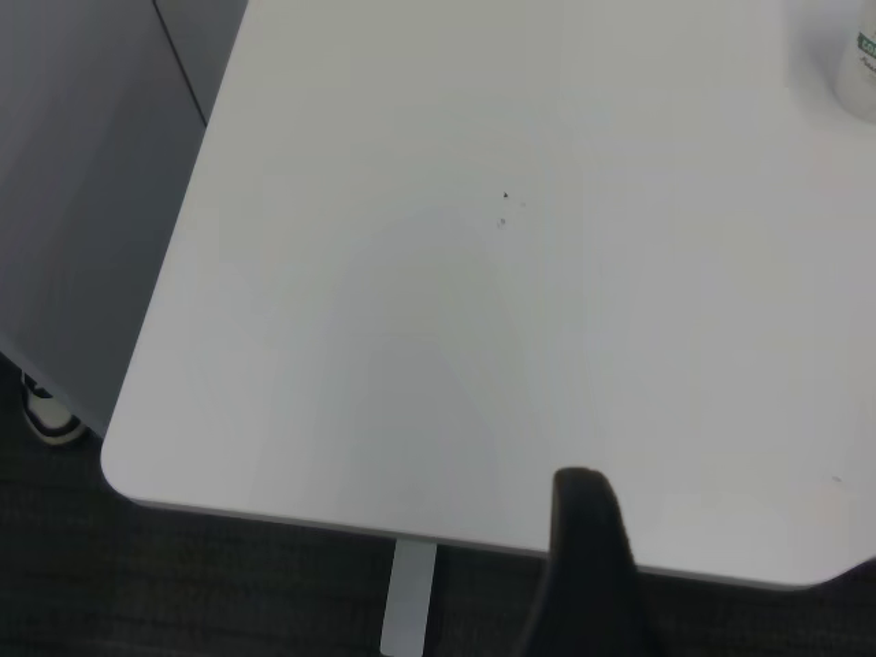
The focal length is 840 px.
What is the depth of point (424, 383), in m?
0.51
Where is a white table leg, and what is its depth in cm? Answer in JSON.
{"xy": [405, 615], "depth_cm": 126.2}
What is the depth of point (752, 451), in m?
0.48
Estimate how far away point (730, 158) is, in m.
0.57
